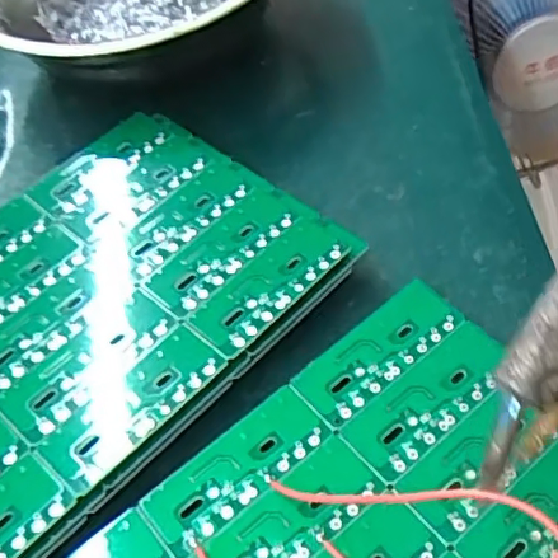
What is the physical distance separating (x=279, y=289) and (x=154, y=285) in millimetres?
37

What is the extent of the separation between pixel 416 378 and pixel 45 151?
17.2cm

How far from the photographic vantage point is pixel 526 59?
25.07 inches

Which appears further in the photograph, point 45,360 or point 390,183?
point 390,183

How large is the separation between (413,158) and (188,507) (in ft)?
0.46

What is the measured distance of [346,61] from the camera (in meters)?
0.29

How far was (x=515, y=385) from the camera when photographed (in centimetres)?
13.7

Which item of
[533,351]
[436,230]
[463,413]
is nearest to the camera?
[533,351]

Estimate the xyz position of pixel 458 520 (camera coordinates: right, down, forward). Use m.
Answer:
(0.042, 0.056, 0.163)

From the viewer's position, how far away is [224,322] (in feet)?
0.66

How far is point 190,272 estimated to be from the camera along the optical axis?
0.697 feet

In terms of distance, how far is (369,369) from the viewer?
19.1 centimetres

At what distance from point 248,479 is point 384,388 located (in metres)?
0.04

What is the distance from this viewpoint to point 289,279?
20.3cm

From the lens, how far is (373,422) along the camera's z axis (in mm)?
182

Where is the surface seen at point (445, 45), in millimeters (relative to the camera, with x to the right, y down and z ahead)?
(66, -93, 284)

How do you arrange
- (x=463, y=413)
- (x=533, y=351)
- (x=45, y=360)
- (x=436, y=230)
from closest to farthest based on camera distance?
(x=533, y=351)
(x=463, y=413)
(x=45, y=360)
(x=436, y=230)

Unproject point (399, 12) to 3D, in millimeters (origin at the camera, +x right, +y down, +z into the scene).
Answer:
(52, -113, 307)

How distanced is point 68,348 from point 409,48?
0.18 meters

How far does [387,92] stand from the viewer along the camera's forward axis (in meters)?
0.28

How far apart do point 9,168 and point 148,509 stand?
155 mm

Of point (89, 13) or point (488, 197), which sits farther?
point (89, 13)

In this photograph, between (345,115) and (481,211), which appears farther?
(345,115)
